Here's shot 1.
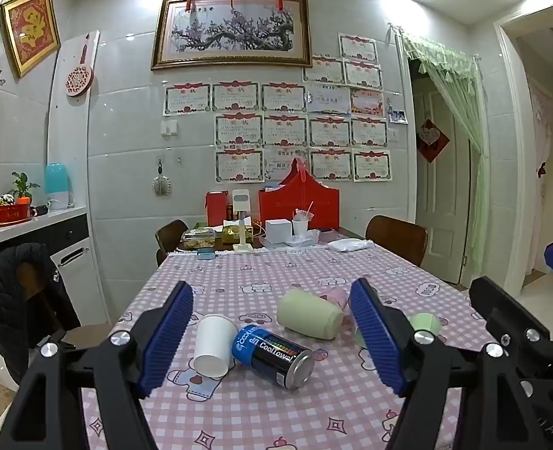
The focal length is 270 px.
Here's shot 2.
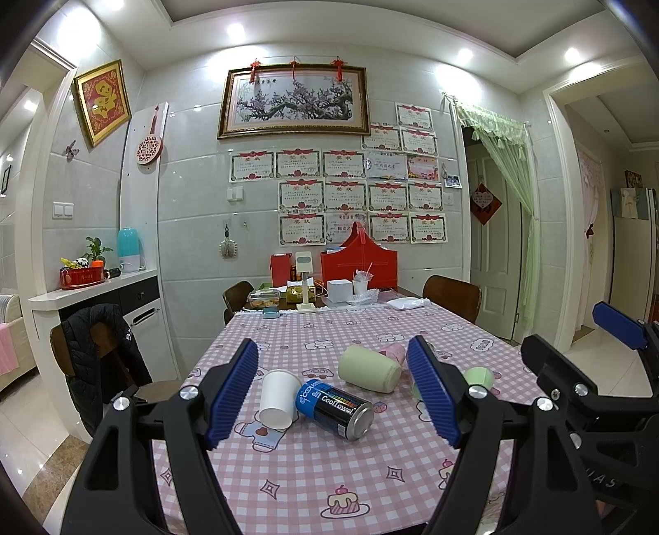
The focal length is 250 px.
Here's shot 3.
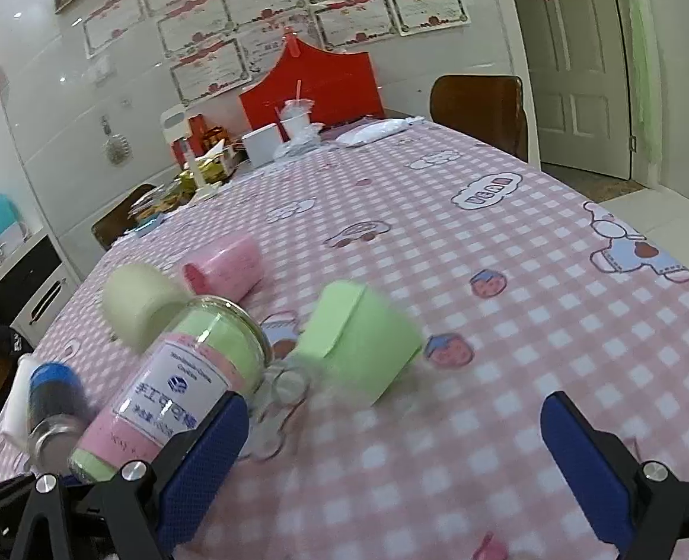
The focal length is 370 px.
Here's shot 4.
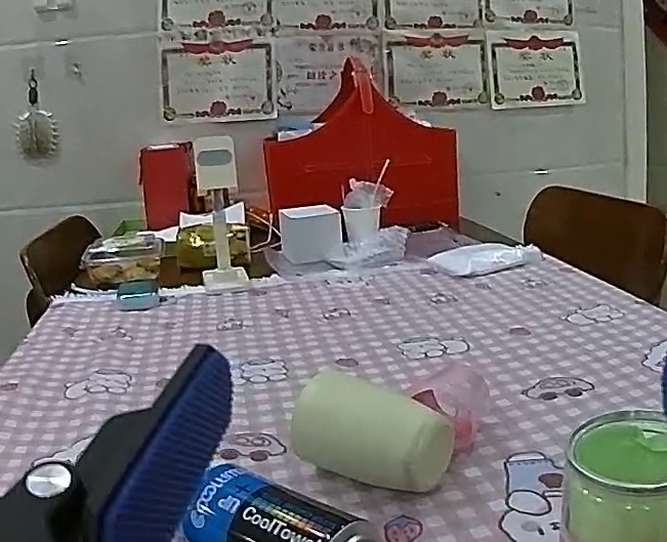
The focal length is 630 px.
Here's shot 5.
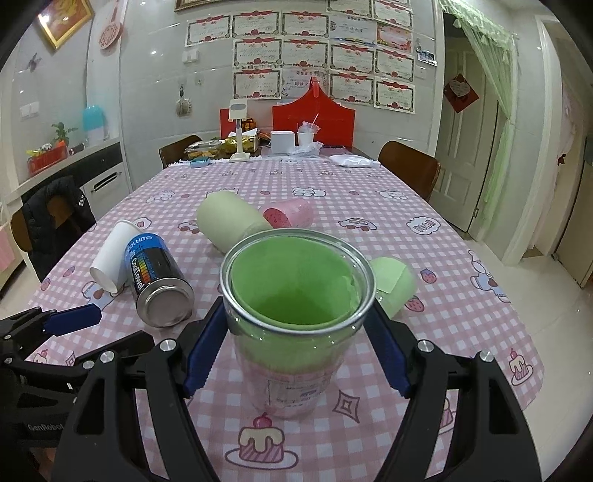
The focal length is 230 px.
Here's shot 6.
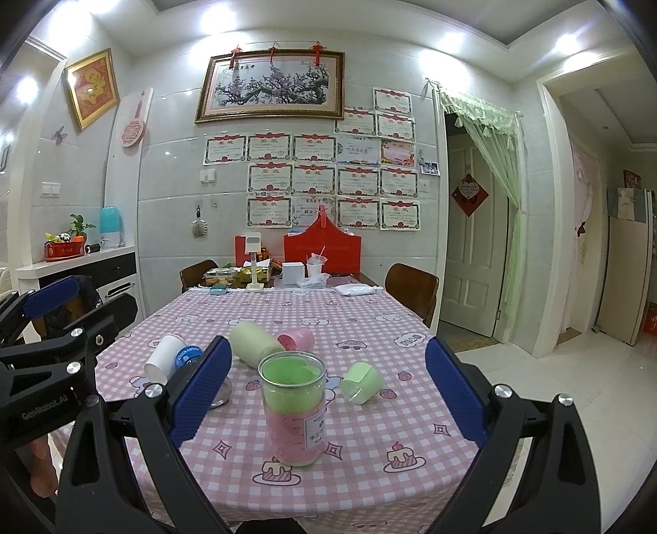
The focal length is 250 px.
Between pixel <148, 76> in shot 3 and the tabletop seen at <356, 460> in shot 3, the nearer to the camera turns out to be the tabletop seen at <356, 460> in shot 3.
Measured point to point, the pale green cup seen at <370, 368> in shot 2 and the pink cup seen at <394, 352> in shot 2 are 0.085 m apart.
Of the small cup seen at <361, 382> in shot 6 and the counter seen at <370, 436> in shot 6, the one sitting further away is the small cup.
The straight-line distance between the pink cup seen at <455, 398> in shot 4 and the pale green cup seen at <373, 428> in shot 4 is 0.082 m.
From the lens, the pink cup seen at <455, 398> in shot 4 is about 0.481 m away.
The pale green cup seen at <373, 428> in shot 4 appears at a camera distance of 0.435 m.
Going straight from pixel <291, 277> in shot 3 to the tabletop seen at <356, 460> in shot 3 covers 0.204 m.
